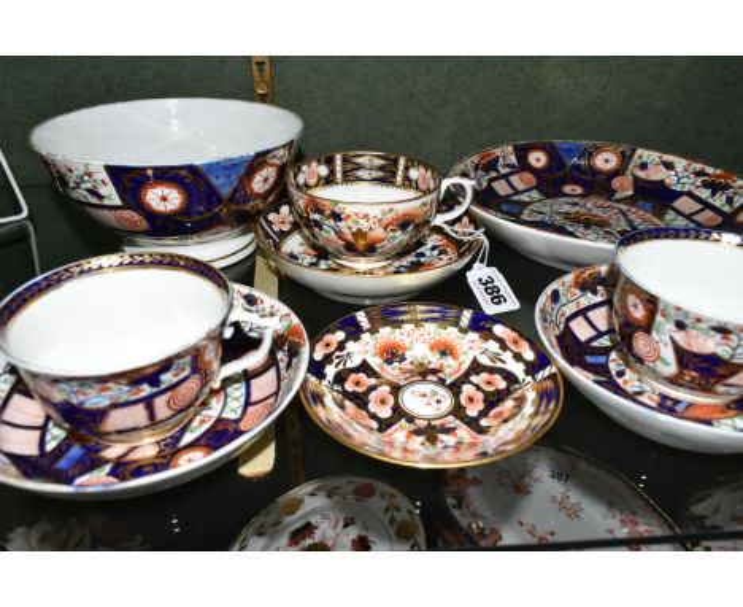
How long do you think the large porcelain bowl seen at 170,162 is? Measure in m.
roughly 0.148 m
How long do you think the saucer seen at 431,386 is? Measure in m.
roughly 0.139 m
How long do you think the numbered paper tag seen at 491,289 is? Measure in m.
roughly 0.035 m
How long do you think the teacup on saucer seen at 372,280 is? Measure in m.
roughly 0.122 m
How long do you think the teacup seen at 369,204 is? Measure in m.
roughly 0.105 m
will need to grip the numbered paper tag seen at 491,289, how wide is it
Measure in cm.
roughly 2.1 cm
